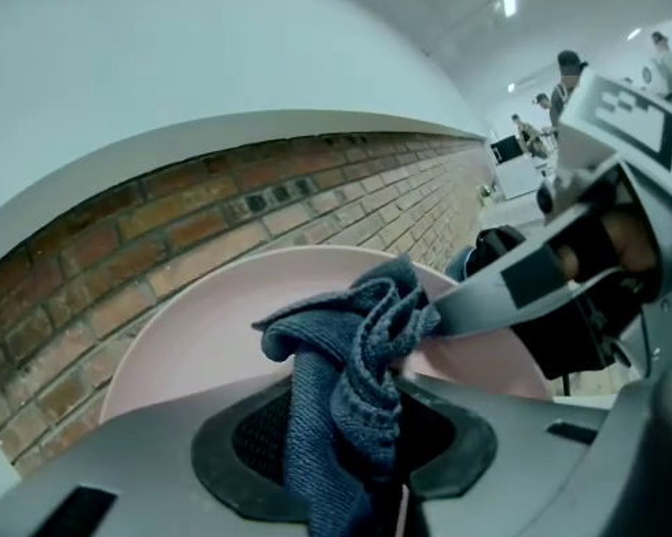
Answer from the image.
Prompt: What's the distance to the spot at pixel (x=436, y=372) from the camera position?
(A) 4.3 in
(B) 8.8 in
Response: A

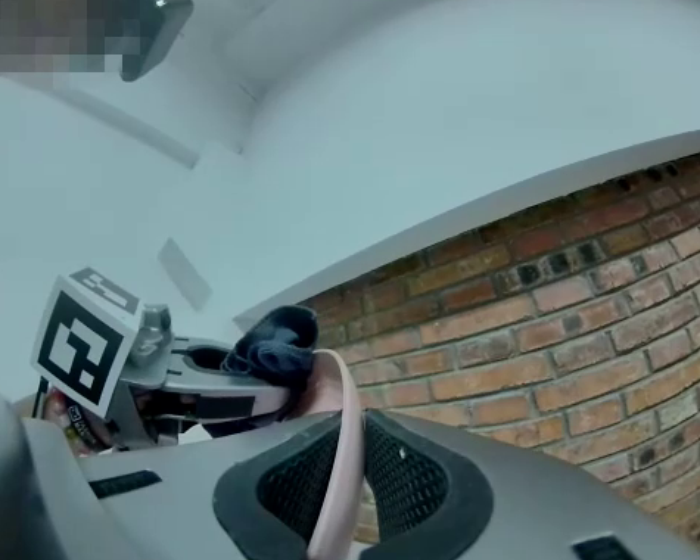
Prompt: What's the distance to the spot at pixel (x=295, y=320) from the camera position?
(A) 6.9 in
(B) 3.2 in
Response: A

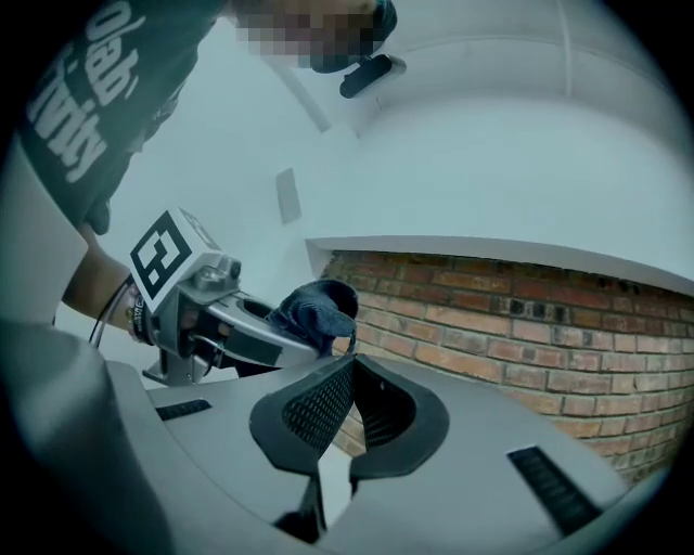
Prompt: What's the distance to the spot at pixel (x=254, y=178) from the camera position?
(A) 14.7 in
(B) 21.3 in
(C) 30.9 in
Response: B

